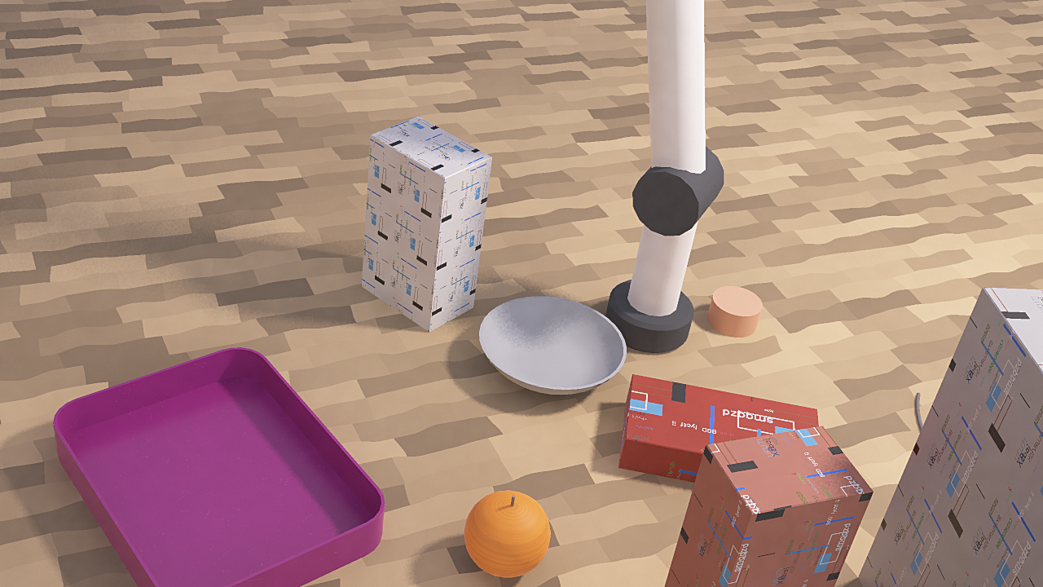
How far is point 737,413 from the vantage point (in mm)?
1077

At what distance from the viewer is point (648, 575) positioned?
37.71 inches

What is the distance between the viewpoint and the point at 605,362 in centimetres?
114.8

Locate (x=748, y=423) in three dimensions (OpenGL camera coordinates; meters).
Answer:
(0.200, -0.115, -1.068)

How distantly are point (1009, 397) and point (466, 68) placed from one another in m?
1.029

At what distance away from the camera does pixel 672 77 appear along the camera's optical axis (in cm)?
104.6

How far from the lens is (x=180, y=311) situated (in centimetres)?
115.2

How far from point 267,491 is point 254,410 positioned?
9.8 cm

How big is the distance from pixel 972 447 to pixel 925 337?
472mm

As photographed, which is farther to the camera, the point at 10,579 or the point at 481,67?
the point at 481,67

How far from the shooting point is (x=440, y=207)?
109.0 centimetres

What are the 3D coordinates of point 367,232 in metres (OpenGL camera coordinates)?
(-0.150, 0.059, -1.178)

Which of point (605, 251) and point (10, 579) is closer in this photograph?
point (10, 579)

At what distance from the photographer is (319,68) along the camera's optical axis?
1.595 meters

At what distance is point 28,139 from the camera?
1.365 meters

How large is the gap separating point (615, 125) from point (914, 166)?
0.396m

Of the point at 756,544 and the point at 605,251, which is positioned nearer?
the point at 756,544
